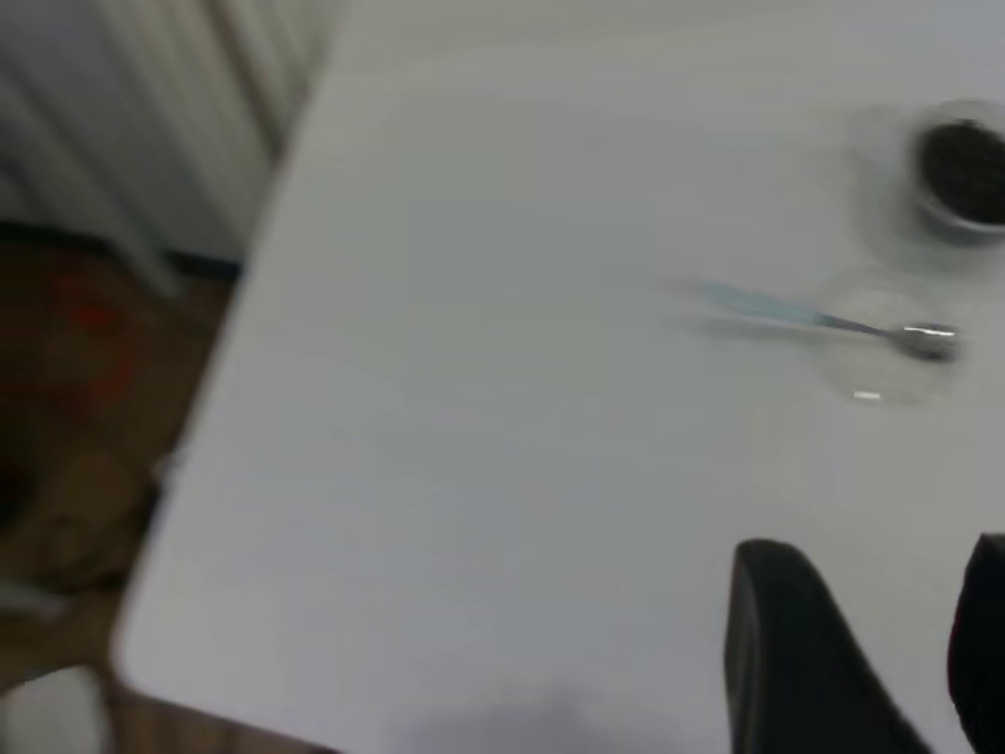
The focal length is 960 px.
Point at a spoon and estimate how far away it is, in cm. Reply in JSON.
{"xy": [927, 341], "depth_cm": 58.5}
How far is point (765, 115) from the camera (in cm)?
65.5
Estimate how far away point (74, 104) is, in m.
1.20
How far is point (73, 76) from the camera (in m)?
1.14
